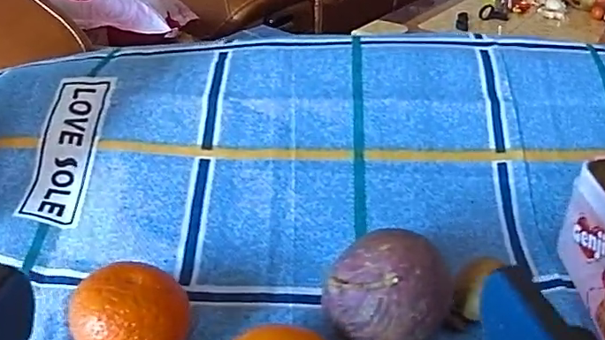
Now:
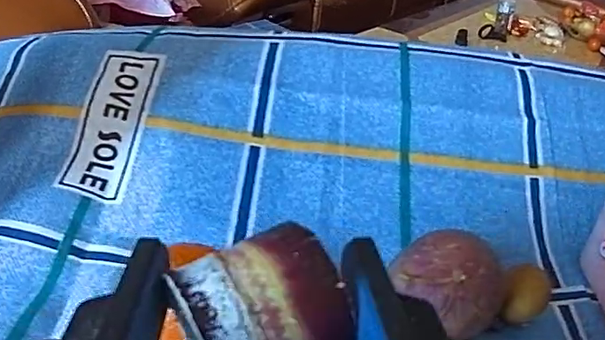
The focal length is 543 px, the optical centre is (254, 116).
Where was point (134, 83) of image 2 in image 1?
[87, 108]
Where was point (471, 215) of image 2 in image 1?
[433, 209]
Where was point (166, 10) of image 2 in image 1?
[162, 26]
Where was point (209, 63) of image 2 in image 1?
[158, 80]
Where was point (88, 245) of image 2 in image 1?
[45, 269]
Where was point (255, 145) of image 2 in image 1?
[204, 158]
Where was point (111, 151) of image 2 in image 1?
[68, 177]
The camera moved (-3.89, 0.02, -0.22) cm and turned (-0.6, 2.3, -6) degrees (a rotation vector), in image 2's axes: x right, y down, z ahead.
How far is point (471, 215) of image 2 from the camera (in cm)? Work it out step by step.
In image 1: (433, 209)
Lens distortion: too large to triangulate
Estimated depth ≈ 25.9 cm
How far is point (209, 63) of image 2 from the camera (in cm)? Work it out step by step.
In image 1: (158, 80)
Lens distortion: small
Without the rotation = (158, 80) rotated by (0.6, -2.3, 6) degrees = (140, 63)
Shift in x = 140 − 209 = -69 px
Pixels from centre = 140 − 254 = -114 px
Depth = (focal length × move right − pixels from centre × move ahead) / shift = (543 × (-3.89) − (-114) × (-0.22)) / (-69) = (-2112.27 − 25.08) / (-69) = -2137.35 / (-69) = 31.0 cm
